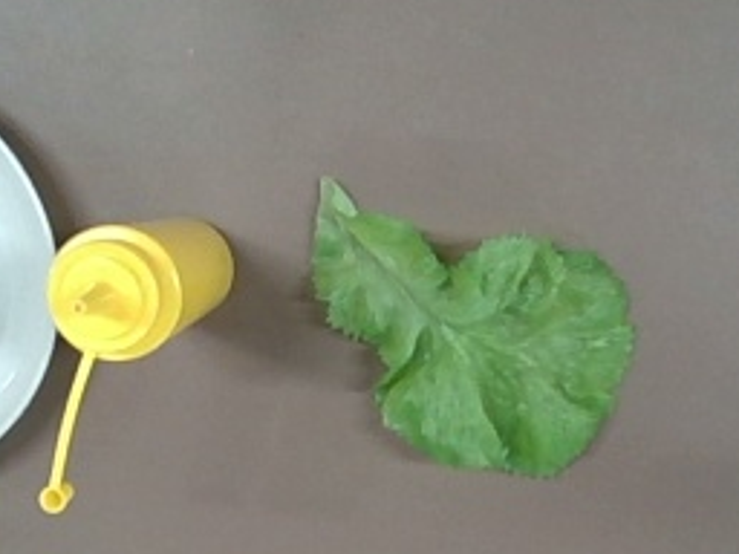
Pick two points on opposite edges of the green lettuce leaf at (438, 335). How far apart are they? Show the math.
True size ≈ 14.1 cm
Opposite edges: (326, 304), (615, 386)
Size in the image = √((615 − 326)² + (386 − 304)²) = 300 px
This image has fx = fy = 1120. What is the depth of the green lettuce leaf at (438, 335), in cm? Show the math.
Distance from the camera = focal length × true size ÷ size in the image = 1120 × 14.1 ÷ 300 = 52.6 cm
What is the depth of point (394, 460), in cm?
54.2
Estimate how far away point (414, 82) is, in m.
0.51
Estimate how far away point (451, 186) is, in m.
0.51
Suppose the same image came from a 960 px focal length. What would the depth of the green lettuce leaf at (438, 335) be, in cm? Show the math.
Distance from the camera = focal length × true size ÷ size in the image = 960 × 14.1 ÷ 300 = 45.1 cm
